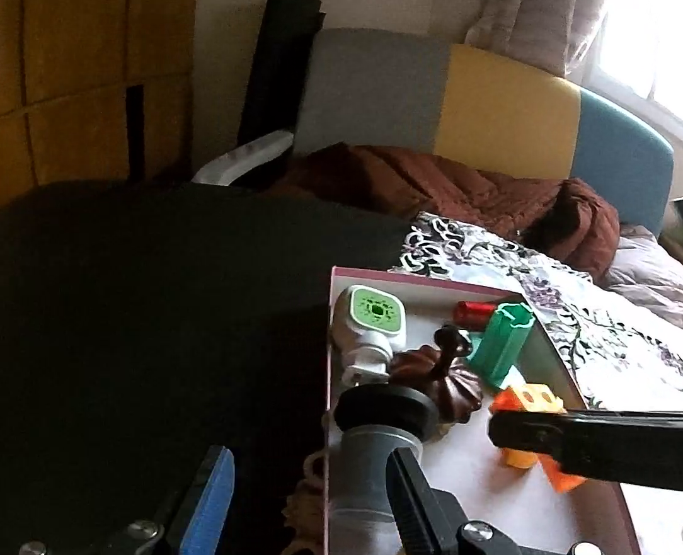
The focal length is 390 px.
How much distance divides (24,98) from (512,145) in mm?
1164

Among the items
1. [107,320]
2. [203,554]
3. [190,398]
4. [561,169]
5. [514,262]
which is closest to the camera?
[203,554]

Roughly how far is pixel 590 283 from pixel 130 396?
595mm

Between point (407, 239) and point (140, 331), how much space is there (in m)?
0.321

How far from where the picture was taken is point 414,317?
0.334 metres

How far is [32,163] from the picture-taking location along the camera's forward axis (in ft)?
2.155

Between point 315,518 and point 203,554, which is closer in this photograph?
point 203,554

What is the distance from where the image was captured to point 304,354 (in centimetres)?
27.7

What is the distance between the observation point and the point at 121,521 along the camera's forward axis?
0.481 feet

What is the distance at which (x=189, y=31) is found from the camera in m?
1.119

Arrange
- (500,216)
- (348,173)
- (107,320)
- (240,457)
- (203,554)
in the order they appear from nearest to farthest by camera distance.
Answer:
(203,554), (240,457), (107,320), (500,216), (348,173)

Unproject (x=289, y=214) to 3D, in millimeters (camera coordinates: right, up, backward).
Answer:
(-65, 82, -493)

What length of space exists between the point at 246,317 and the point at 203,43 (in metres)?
1.333

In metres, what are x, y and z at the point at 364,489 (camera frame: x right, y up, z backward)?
(0.012, -0.093, -0.153)

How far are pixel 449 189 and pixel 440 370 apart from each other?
642 mm

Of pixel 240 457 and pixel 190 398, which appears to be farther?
pixel 190 398

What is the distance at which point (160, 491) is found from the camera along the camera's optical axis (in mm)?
168

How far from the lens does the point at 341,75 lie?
0.960 m

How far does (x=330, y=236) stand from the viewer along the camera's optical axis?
1.480 ft

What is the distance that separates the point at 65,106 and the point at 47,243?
1.927 ft

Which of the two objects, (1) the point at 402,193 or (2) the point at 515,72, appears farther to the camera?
(2) the point at 515,72

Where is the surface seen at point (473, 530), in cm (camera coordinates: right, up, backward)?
(3.1, -5.4, -6.9)

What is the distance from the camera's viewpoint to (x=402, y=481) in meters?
0.095
